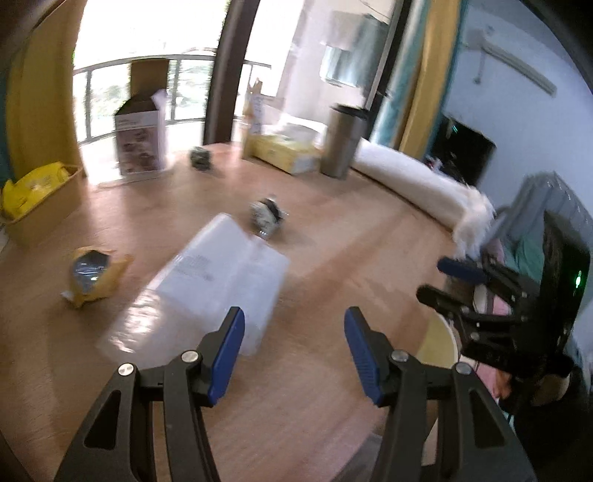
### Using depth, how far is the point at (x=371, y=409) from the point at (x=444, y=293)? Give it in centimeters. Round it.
12

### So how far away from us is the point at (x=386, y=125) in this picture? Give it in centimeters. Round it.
94

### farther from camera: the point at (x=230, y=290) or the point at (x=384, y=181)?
point at (x=384, y=181)

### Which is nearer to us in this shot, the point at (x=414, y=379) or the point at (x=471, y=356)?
point at (x=414, y=379)

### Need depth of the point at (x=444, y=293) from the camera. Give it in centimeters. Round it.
16

